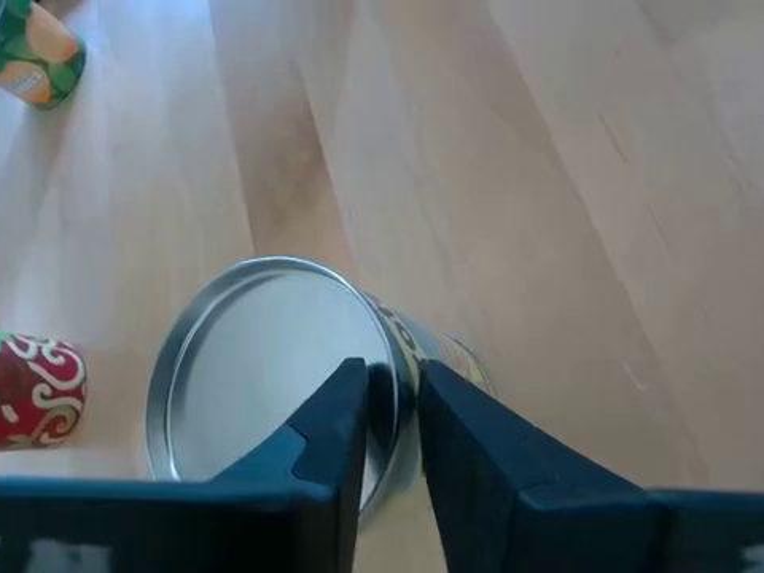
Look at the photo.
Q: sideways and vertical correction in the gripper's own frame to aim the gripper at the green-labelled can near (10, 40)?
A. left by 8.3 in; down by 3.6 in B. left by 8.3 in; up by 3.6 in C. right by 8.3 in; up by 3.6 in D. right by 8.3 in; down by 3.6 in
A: B
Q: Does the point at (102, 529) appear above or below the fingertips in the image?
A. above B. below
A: B
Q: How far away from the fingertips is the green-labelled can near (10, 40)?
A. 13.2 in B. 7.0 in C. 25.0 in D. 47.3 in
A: A
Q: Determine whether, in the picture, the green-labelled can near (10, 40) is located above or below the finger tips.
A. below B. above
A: B
